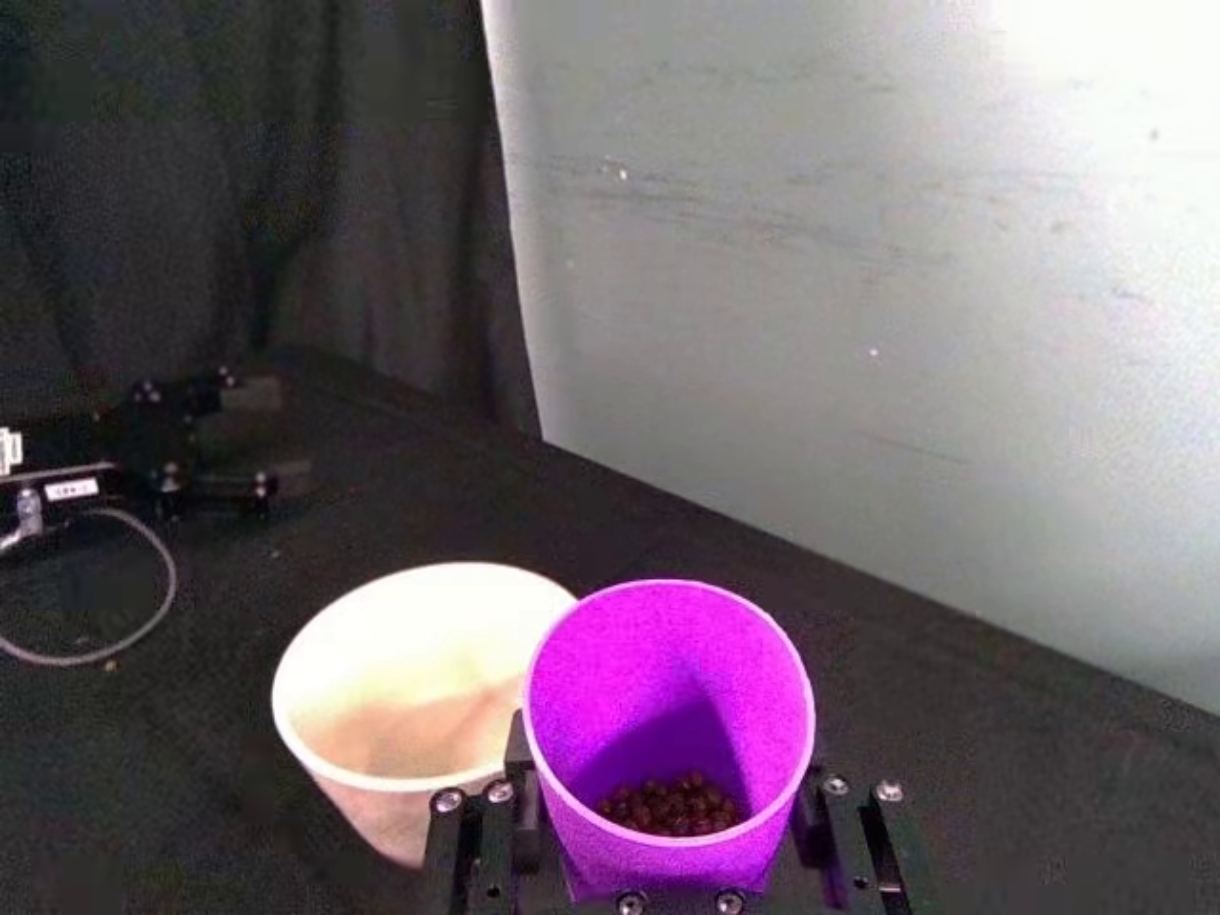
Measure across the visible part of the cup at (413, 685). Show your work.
Physical size ≈ 12.9 cm
Edge pixels: (323, 790), (516, 569)
Apparent size = √((516 − 323)² + (790 − 569)²) = 293 px
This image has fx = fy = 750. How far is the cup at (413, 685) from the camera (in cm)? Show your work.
Depth = focal length × physical size / apparent size = 750 × 12.9 / 293 = 33.0 cm
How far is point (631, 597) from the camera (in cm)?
15.4
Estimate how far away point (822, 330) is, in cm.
76.5
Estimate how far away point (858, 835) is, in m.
0.128
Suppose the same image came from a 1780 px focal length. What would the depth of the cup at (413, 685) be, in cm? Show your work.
Depth = focal length × physical size / apparent size = 1780 × 12.9 / 293 = 78.4 cm
